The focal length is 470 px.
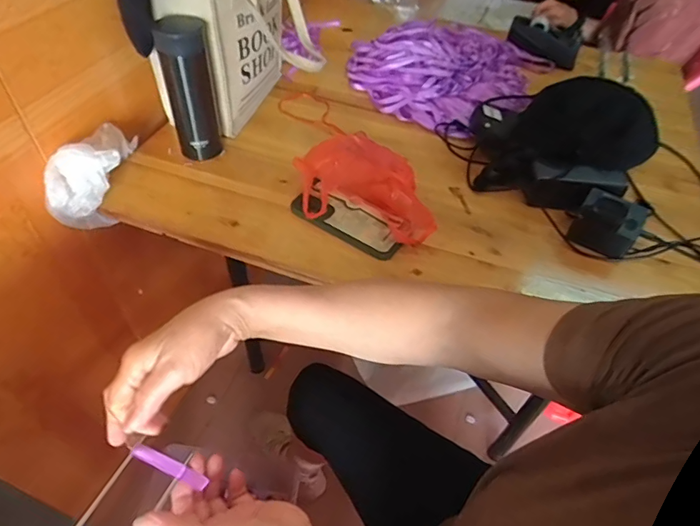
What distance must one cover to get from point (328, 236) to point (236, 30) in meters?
0.339

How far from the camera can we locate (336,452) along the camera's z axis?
0.698m

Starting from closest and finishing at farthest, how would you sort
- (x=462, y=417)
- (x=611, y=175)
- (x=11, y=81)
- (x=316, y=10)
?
(x=11, y=81)
(x=611, y=175)
(x=462, y=417)
(x=316, y=10)

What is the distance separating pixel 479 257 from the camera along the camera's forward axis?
2.049 ft

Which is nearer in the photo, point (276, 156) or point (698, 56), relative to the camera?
point (276, 156)

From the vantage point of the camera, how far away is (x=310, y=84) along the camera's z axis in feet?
2.981

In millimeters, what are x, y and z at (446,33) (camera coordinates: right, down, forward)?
(190, -450, 913)

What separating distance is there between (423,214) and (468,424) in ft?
2.786

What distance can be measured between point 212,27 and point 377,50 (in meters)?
0.361

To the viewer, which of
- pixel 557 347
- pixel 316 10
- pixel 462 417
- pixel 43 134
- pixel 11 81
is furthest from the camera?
pixel 316 10

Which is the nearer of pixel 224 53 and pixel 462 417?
pixel 224 53

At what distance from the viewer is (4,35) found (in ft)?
1.738

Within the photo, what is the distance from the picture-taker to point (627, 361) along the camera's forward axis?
0.898 ft

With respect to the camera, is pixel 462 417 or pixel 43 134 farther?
pixel 462 417

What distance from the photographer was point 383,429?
0.691 metres

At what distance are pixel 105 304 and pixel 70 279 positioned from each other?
0.339 feet

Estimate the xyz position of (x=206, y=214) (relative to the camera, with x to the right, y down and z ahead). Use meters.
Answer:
(-0.200, -0.067, 0.648)

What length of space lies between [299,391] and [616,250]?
49.5cm

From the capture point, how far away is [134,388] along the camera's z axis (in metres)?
0.374

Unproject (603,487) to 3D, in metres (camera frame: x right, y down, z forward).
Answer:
(0.143, 0.127, 0.263)

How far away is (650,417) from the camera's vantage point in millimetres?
252

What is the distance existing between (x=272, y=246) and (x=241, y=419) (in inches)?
29.78

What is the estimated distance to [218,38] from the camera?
2.154 ft
